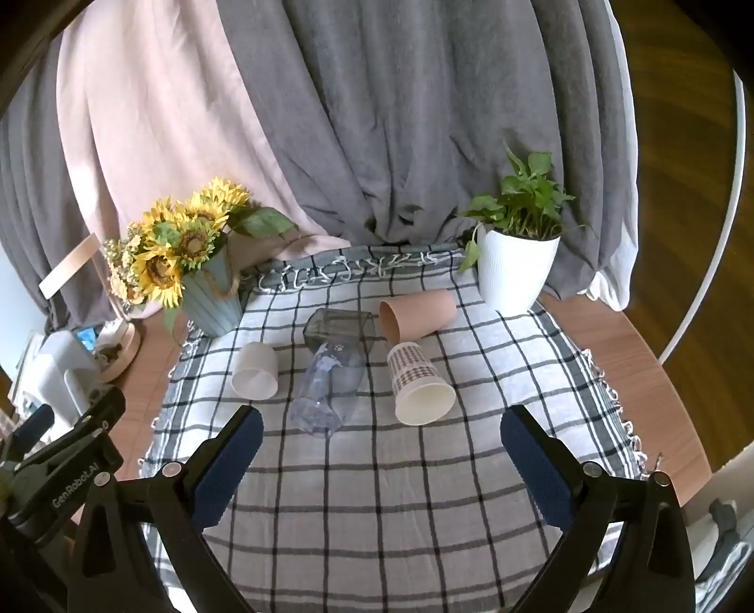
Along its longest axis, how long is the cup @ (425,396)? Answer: 0.103 meters
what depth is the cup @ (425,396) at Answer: 0.319 meters
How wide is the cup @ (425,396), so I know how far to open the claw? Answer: 0.059 meters
